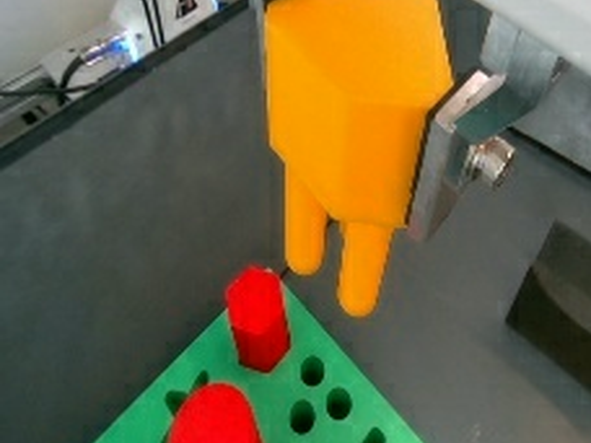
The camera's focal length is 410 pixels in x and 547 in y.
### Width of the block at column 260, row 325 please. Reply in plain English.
The block at column 260, row 325 is roughly 1.6 inches across.

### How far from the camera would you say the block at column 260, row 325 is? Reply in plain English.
The block at column 260, row 325 sits 12.6 inches from the camera.

